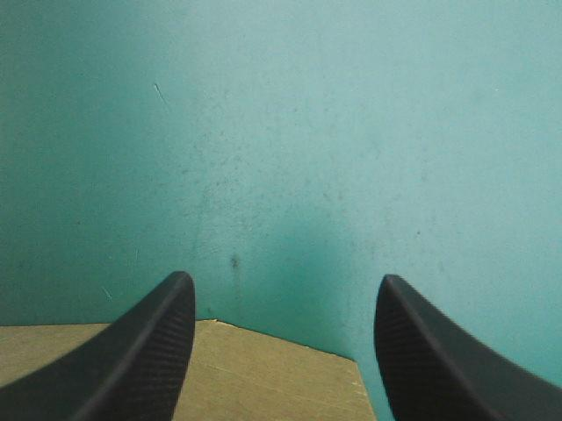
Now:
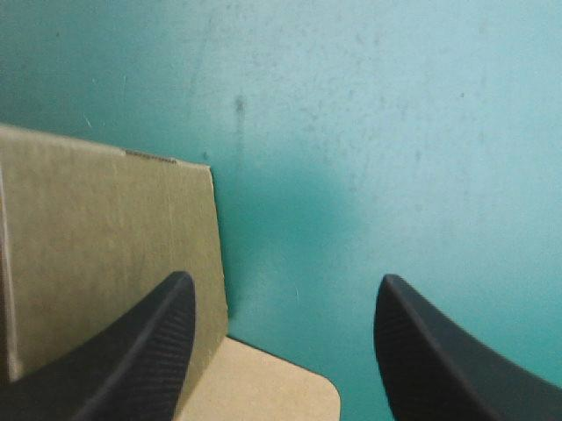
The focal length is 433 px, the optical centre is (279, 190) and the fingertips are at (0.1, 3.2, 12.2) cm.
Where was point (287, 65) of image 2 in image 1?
[270, 224]
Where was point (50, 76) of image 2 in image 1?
[74, 258]
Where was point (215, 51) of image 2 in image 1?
[210, 220]
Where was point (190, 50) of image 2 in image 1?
[190, 222]
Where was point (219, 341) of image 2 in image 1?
out of view
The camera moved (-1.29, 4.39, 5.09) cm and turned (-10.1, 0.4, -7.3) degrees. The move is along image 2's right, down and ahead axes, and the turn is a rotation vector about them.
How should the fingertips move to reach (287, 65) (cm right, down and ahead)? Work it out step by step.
Match in image 1: (270, 224)
Lens distortion: small
Corrected for the turn = (270, 224) rotated by (10.1, -0.4, 7.3) degrees = (268, 146)
Parallax in y = 146 - 65 = 81 px
Pixels from centre = 146 - 190 = -44 px
Depth = (focal length · move down - pixels from centre · move ahead) / parallax = (433 · 4.39 - (-44) · 5.09) / 81 = (1900.87 - (-223.96)) / 81 = 2124.83 / 81 = 26.2 cm
Right of the camera = (x - centre x) · depth / focal length = (287 - 279) · 26.2 / 433 = 0.5 cm
Down from the camera = (y - centre y) · depth / focal length = (65 - 190) · 26.2 / 433 = -7.6 cm
From the fingertips = (right, down, depth) - fingertips = (0.5, -7.6, 26.2) - (0.1, 3.2, 12.2) = (0.4, -10.8, 14.0) cm
Between the fingers? no
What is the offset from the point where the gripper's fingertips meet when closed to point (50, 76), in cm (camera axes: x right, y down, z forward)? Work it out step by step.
Match in image 1: (74, 258)
Lens distortion: small
Corrected for the turn = (74, 258) rotated by (10.1, -0.4, 7.3) degrees = (70, 155)
Parallax in y = 155 - 76 = 79 px
Pixels from centre = 155 - 190 = -35 px
Depth = (focal length · move down - pixels from centre · move ahead) / parallax = (433 · 4.39 - (-35) · 5.09) / 79 = (1900.87 - (-178.15)) / 79 = 2079.02 / 79 = 26.3 cm
Right of the camera ≈ -13.8 cm
Down from the camera ≈ -6.8 cm
From the fingertips = (right, down, depth) - fingertips = (-13.8, -6.8, 26.3) - (0.1, 3.2, 12.2) = (-13.9, -10.0, 14.1) cm
Between the fingers? no
